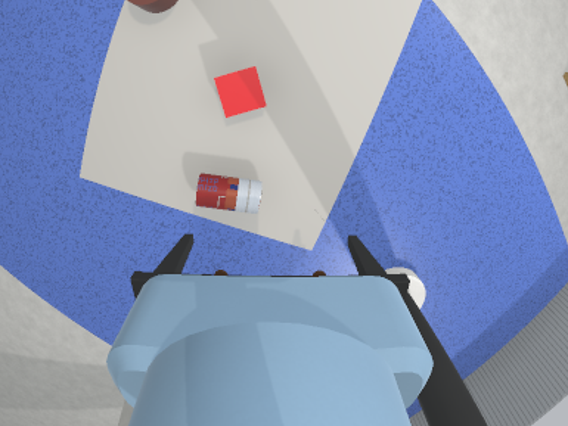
The point at column 83, row 389 has a depth from the camera of 1.635 m.
The distance between the lens and the cube at column 241, row 92 is 0.270 m.
The straight-line distance between the point at column 130, row 62 and the point at column 177, row 180 is 0.130 m.
From the camera's viewpoint, the closer of the point at column 95, row 112 and the point at column 536, row 109 is the point at column 95, row 112.
The distance from the cube at column 241, row 92 to the point at column 134, row 245 is 0.213 m.
Judging by eye, the battery at column 229, row 193 is 0.311 m from the camera.
In camera coordinates, the point at column 134, row 245 has a depth of 0.358 m.
